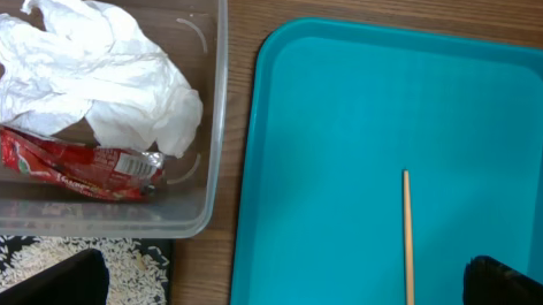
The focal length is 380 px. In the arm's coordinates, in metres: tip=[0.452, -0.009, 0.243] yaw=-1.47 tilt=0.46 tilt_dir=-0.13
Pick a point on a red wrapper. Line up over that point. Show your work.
Red wrapper: pixel (106, 173)
Going straight down, the gripper lands at: (255, 173)
Error right in the picture ≈ -0.122 m
Error up in the picture ≈ 0.001 m
Picture right, in the arm's axes = (cos(yaw), sin(yaw)) = (cos(-1.47), sin(-1.47)) = (0.101, -0.995)
Picture up, in the arm's axes = (-sin(yaw), cos(yaw)) = (0.995, 0.101)
Move = error right * picture right + error up * picture up = -0.122 * (0.101, -0.995) + 0.001 * (0.995, 0.101) = (-0.011, 0.121) m
New position = tip + move = (0.452, -0.009) + (-0.011, 0.121) = (0.441, 0.112) m
Length of the move = sqrt((-0.011)^2 + 0.121^2) = 0.121 m
Already lined up (within 0.02 m)? 0.121 >= 0.02, so no
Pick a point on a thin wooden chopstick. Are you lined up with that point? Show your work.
Thin wooden chopstick: pixel (407, 192)
Going straight down, the gripper lands at: (255, 173)
Error right in the picture ≈ 0.144 m
Error up in the picture ≈ -0.018 m
Picture right, in the arm's axes = (cos(yaw), sin(yaw)) = (cos(-1.47), sin(-1.47)) = (0.101, -0.995)
Picture up, in the arm's axes = (-sin(yaw), cos(yaw)) = (0.995, 0.101)
Move = error right * picture right + error up * picture up = 0.144 * (0.101, -0.995) + (-0.018) * (0.995, 0.101) = (-0.003, -0.145) m
New position = tip + move = (0.452, -0.009) + (-0.003, -0.145) = (0.449, -0.154) m
Length of the move = sqrt((-0.003)^2 + (-0.145)^2) = 0.145 m
Lined up (within 0.02 m)? 0.145 >= 0.02, so no
